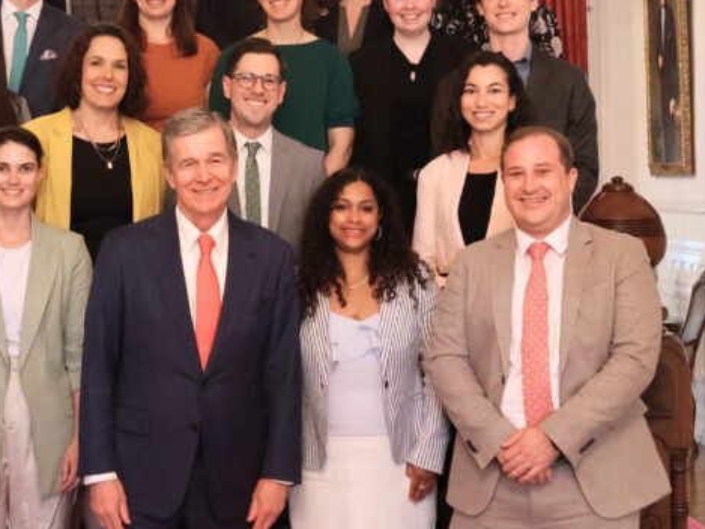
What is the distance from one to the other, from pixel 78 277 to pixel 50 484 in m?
0.61

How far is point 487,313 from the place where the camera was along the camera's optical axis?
3.54 metres

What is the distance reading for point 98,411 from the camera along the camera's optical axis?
135 inches

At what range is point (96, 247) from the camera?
410 cm

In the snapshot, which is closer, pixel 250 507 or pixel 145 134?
pixel 250 507

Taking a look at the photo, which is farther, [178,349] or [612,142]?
[612,142]

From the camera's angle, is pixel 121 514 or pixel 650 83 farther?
pixel 650 83

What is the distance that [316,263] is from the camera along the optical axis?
150 inches

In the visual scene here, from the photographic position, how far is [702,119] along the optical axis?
8.70 meters

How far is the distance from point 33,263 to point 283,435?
2.95 ft

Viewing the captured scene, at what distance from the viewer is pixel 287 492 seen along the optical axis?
3637 millimetres

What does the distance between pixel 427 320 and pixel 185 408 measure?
80 centimetres

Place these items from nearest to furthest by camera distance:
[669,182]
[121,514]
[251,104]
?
[121,514] → [251,104] → [669,182]

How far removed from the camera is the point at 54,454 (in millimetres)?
3725

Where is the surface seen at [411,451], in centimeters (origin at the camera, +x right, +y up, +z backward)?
(17, -54, -376)

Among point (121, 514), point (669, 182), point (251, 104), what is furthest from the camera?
point (669, 182)

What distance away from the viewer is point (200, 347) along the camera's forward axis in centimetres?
352

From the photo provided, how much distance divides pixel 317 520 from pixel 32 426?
0.87m

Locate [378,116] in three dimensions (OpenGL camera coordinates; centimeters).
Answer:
(9, 55, -475)

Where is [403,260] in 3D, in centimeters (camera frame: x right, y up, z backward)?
(15, 1, -383)

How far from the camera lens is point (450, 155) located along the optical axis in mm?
4223

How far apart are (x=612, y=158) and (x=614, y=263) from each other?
690 cm

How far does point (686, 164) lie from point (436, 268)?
17.2 feet
